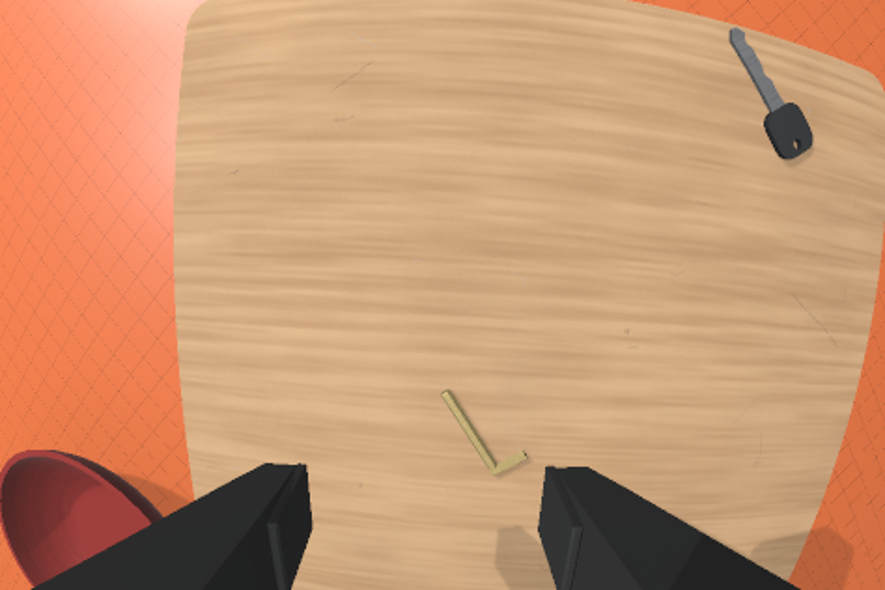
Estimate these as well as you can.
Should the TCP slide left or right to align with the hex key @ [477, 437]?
Right.
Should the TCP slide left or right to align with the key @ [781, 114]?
Right.
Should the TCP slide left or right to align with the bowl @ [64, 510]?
Left.
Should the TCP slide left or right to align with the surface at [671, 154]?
Right.
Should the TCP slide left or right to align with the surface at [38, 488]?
Left.
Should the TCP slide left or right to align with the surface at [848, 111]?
Right.
